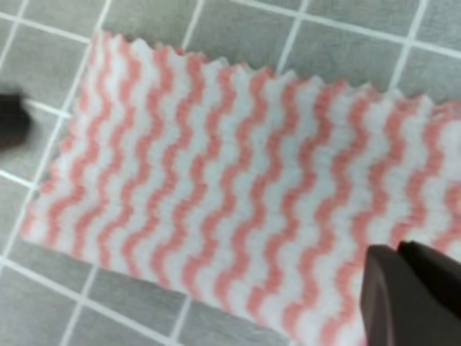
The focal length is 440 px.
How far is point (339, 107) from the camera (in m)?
0.180
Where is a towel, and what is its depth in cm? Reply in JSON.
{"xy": [217, 187], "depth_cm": 18.6}
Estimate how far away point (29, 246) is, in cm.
20.9
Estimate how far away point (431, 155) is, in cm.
17.0
